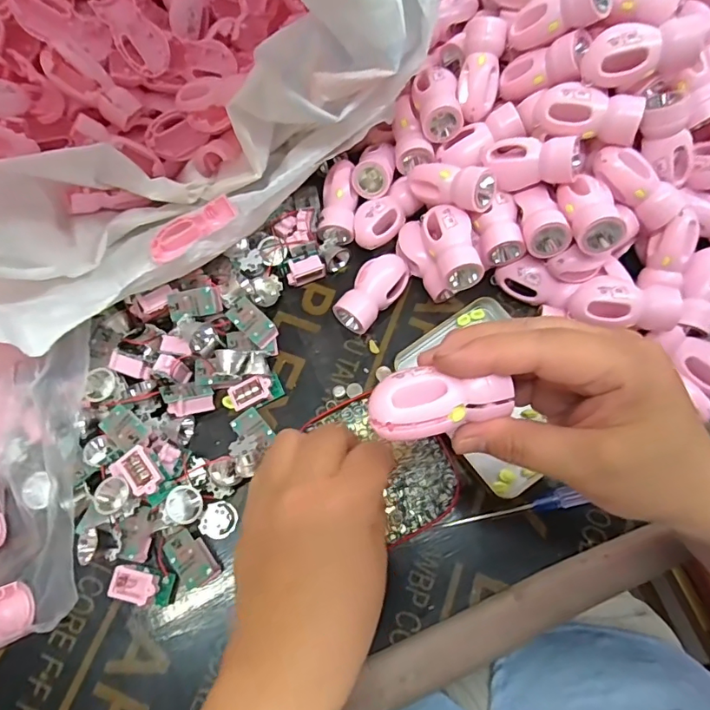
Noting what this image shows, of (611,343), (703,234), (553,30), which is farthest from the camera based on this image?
(703,234)

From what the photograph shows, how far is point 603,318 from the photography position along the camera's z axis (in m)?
0.333

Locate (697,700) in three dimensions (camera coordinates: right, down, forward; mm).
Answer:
(222, 224, 322)

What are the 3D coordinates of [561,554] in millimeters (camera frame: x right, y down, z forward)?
(137, 132, 329)

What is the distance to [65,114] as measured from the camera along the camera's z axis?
0.368 metres

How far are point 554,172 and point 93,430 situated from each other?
0.358m

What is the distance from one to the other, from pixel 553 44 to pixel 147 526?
42.2 centimetres

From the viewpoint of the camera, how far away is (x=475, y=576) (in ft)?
1.058

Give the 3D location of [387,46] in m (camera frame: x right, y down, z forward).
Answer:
(0.019, -0.177, 0.284)

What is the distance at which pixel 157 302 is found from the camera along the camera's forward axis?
355mm

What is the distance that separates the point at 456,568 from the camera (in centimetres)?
32.4

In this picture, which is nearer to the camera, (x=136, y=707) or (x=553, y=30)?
(x=136, y=707)

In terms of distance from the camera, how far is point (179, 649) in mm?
304

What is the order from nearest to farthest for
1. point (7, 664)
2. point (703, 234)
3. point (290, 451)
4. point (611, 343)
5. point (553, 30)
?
point (611, 343) < point (290, 451) < point (7, 664) < point (553, 30) < point (703, 234)

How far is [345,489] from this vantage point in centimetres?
24.6

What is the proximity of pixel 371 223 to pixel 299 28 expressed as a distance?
0.447 ft

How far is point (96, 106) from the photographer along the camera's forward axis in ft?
1.169

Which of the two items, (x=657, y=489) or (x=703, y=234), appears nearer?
(x=657, y=489)

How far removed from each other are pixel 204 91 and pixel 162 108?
50 millimetres

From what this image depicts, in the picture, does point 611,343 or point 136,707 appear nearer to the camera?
point 611,343

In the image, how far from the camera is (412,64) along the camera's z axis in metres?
0.326

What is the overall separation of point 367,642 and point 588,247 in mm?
270

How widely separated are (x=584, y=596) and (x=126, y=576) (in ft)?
0.944
